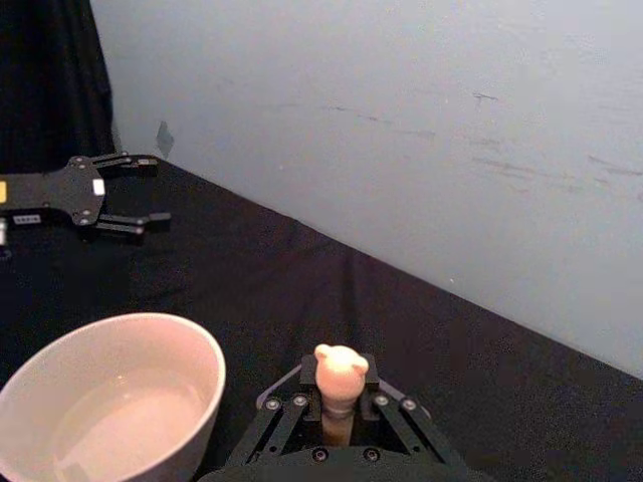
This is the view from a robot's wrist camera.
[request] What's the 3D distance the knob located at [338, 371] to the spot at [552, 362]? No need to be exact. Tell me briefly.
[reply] ~334 mm
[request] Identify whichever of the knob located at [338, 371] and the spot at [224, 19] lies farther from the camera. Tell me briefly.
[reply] The spot at [224, 19] is the more distant one.
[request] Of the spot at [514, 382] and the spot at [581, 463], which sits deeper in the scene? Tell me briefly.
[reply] Probably the spot at [514, 382].
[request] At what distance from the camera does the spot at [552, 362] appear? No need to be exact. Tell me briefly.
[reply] That's 378 mm.
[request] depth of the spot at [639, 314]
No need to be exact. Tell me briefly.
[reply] The depth is 356 mm.
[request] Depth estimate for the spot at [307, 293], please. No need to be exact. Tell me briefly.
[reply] 450 mm or so.
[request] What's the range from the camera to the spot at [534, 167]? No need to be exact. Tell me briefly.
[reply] Its depth is about 371 mm.
